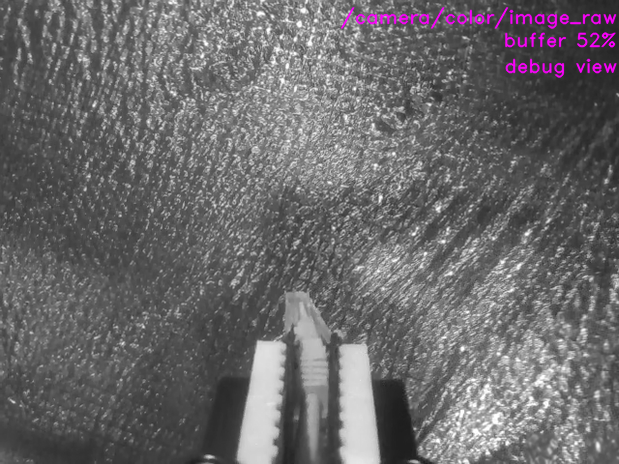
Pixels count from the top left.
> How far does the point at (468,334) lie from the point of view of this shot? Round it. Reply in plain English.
The depth at the point at (468,334) is 34 centimetres.
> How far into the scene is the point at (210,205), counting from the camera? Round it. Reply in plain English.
Relative to the camera, the point at (210,205) sits at a depth of 36 centimetres.
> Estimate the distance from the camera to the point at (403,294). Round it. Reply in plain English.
The photo places the point at (403,294) at a depth of 35 centimetres.
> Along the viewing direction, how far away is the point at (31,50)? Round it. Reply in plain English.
Looking through the camera, the point at (31,50) is about 37 centimetres away.
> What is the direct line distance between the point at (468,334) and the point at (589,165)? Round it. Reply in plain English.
The point at (589,165) lies at a distance from the point at (468,334) of about 12 centimetres.
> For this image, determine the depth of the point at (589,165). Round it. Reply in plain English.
Along the camera's viewing axis, the point at (589,165) is 35 centimetres out.
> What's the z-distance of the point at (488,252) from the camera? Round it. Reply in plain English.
The distance between the lens and the point at (488,252) is 35 centimetres.
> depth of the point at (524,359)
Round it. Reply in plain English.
The point at (524,359) lies at roughly 34 centimetres from the camera.
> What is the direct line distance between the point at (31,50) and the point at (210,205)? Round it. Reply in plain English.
A straight line from the point at (31,50) to the point at (210,205) would be 15 centimetres long.
